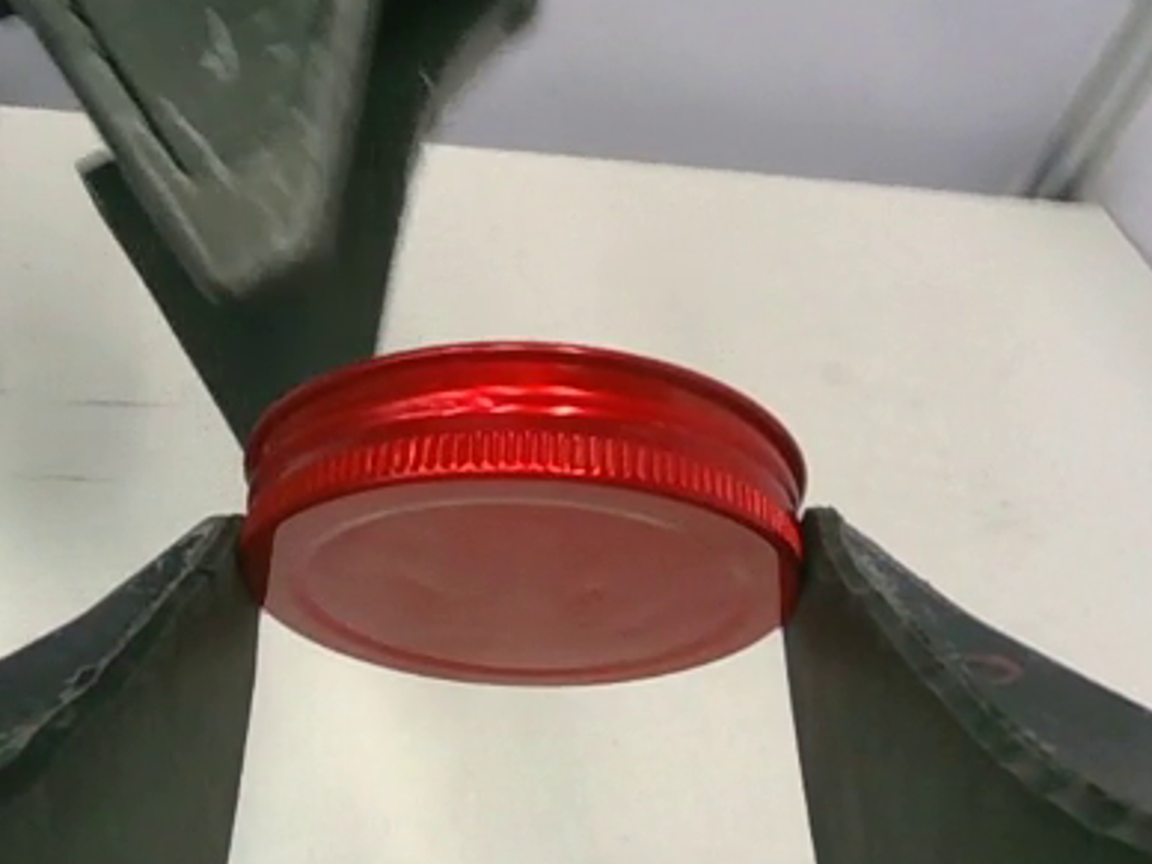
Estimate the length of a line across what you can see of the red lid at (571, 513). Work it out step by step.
True size ≈ 5.5 cm
Opposite edges: (250, 513), (797, 513)
Size in pixels = 797 − 250 = 547 px
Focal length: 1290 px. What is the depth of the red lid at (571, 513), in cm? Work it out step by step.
Depth = focal length × true size ÷ size in pixels = 1290 × 5.5 ÷ 547 = 13.0 cm
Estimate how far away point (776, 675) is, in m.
0.513
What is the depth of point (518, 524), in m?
0.124
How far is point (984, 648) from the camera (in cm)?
10.2
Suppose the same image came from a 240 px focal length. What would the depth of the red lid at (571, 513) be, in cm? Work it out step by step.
Depth = focal length × true size ÷ size in pixels = 240 × 5.5 ÷ 547 = 2.4 cm
